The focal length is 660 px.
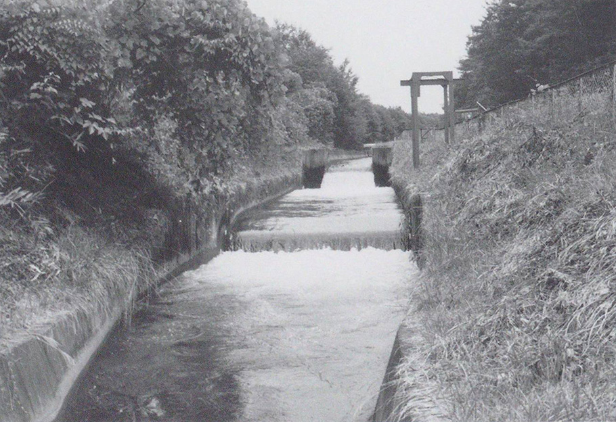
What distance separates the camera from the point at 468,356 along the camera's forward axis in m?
3.56

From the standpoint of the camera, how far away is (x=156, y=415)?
4.72 metres

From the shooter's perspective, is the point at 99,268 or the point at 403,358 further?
the point at 99,268

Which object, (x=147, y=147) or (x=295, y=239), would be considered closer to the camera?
(x=147, y=147)

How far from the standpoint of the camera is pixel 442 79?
47.5ft

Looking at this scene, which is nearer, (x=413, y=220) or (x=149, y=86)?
(x=149, y=86)

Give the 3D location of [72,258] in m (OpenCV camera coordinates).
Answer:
(-2.16, 0.43, 6.10)

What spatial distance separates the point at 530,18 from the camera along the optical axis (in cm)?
4138

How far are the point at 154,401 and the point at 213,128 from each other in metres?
3.84

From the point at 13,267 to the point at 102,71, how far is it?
95.7 inches

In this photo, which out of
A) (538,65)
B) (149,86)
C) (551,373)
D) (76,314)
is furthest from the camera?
(538,65)

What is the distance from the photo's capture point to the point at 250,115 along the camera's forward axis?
832 centimetres

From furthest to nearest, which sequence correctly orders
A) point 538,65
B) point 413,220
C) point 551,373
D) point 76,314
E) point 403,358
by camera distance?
point 538,65, point 413,220, point 76,314, point 403,358, point 551,373

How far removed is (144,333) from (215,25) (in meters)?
3.40

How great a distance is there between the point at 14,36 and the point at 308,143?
24426mm

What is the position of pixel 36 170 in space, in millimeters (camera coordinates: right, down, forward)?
(-2658, -402, 6496)

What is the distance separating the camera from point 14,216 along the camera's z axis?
239 inches

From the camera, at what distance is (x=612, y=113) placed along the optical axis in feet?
23.2

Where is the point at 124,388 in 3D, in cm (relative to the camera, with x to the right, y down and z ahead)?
(-145, 140, 523)

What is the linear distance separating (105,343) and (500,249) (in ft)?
12.0

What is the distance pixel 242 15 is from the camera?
24.1 feet

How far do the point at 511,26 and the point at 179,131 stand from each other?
3958 centimetres

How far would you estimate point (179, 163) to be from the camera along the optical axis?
8594 mm
